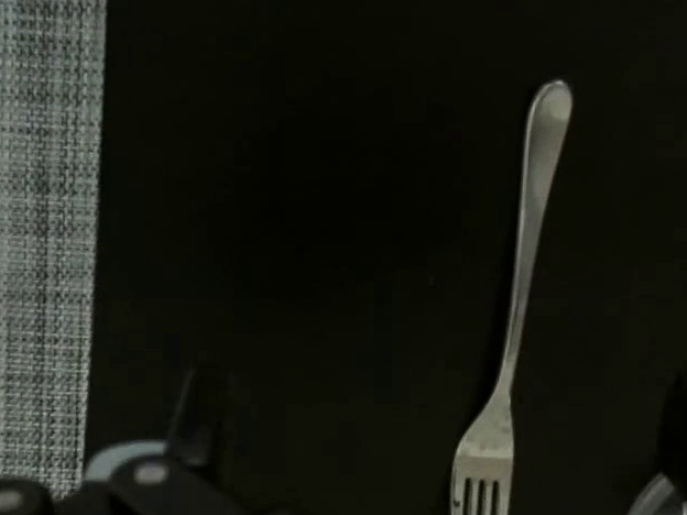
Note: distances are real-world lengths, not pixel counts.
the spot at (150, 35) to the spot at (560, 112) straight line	14.1 cm.
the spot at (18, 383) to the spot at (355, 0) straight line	17.8 cm.
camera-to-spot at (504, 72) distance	28.3 cm.
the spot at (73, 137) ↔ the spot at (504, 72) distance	14.8 cm.
